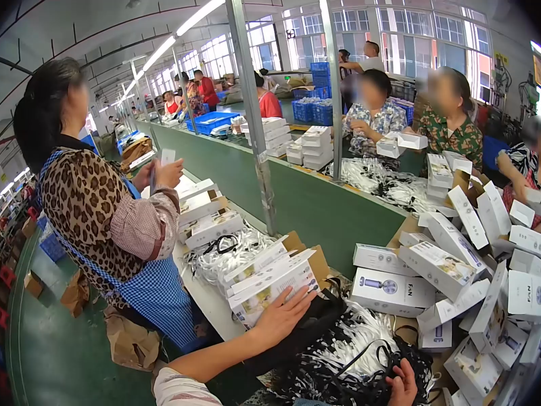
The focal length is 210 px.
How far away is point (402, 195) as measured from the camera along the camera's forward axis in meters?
0.82

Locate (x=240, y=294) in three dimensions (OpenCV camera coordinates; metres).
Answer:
(-0.062, 0.192, 0.408)

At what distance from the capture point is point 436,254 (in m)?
0.39

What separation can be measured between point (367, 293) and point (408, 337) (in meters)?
0.18

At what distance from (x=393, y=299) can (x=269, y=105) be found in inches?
69.93

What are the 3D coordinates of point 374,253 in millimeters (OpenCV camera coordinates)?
(292, 138, 519)

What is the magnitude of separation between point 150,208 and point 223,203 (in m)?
0.50

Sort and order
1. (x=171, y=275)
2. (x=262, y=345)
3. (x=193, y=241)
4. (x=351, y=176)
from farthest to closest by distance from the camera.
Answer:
(x=351, y=176)
(x=193, y=241)
(x=171, y=275)
(x=262, y=345)

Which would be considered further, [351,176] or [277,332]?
[351,176]

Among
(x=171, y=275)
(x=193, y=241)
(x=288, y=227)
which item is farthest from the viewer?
(x=288, y=227)

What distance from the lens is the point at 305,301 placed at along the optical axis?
16.13 inches

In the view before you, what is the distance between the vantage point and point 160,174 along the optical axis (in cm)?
55.9

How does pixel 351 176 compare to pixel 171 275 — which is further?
pixel 351 176

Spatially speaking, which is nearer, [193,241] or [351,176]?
[193,241]

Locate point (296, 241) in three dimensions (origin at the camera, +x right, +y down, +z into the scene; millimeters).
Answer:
(75, 114, 601)

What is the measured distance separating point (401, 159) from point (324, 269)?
1.98 m

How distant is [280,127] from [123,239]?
1234 millimetres

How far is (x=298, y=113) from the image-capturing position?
16.909 ft

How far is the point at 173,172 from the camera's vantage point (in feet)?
1.95

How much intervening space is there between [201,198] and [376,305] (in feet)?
2.53

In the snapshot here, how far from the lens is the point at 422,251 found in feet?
1.36

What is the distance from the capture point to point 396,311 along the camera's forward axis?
0.43 meters

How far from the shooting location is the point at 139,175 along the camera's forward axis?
24.13 inches
